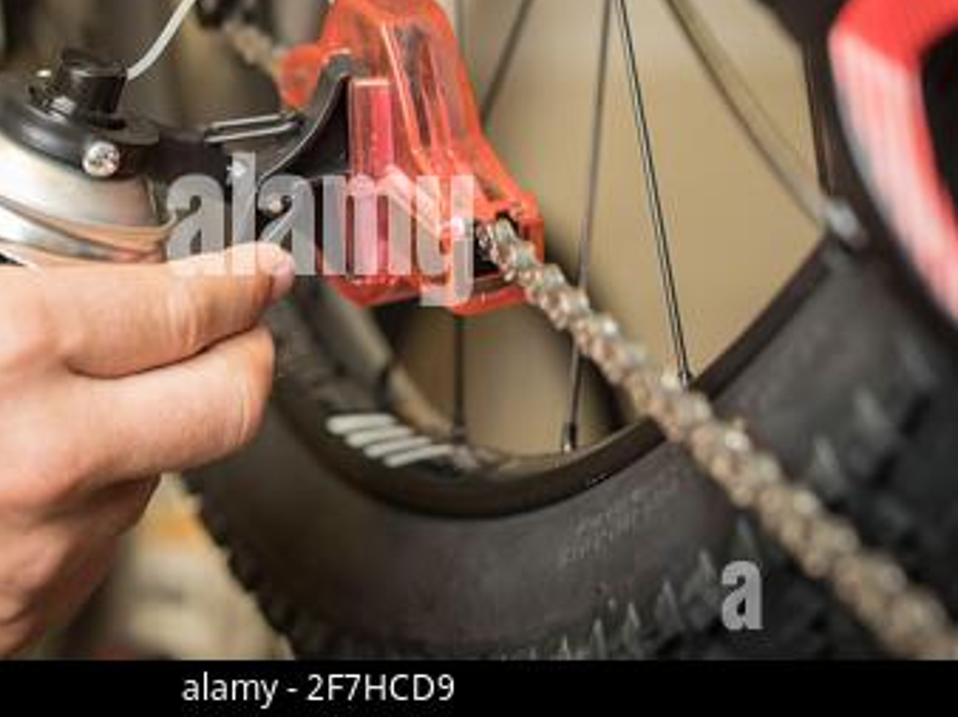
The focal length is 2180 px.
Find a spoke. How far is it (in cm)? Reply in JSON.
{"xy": [593, 179], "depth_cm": 67.2}
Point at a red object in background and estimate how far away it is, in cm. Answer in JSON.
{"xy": [412, 154], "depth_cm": 55.3}
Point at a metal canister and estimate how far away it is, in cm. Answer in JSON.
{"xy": [32, 179], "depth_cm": 53.3}
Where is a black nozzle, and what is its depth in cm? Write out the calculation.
Pixel: (83, 86)
Opposite edges: (46, 83), (123, 89)
Apparent span = sqrt((123 - 46)^2 + (89 - 83)^2) = 77 px
Physical span ≈ 1.9 cm
Distance = focal length * physical span / apparent span = 2180 * 1.9 / 77 = 53.8 cm
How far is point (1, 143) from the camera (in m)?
0.539
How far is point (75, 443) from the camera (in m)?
0.518
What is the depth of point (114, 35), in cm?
82.2
